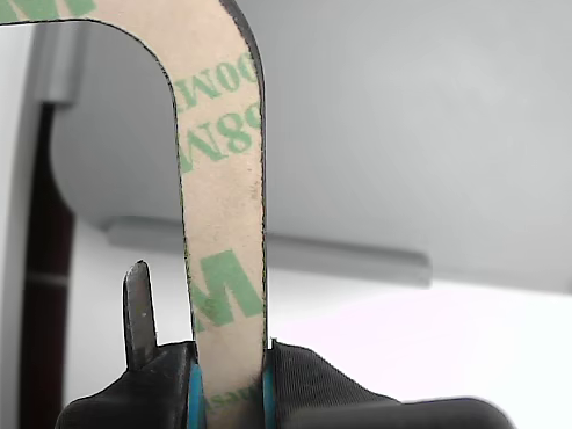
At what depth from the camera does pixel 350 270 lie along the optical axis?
0.879 ft

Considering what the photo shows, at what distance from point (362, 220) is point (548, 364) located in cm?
11.6

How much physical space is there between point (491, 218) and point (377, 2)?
0.282ft

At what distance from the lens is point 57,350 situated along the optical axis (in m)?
0.342

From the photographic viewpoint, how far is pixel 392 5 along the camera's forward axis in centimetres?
27.3

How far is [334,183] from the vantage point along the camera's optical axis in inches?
10.88

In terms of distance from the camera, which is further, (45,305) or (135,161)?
(45,305)

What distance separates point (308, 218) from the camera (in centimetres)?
27.7

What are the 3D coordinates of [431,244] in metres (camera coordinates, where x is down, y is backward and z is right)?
(0.010, -0.275, 0.050)

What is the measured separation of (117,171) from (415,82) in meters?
0.107

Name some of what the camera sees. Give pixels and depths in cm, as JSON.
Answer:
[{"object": "gray box", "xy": [428, 93], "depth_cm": 27.4}]

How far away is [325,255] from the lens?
0.272 metres

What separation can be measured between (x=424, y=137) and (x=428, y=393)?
0.115 metres

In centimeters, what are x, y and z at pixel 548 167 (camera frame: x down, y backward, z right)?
(-1.7, -27.2, 9.4)

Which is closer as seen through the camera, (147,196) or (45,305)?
(147,196)

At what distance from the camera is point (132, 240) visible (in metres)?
0.258

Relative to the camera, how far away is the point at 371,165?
0.276 meters
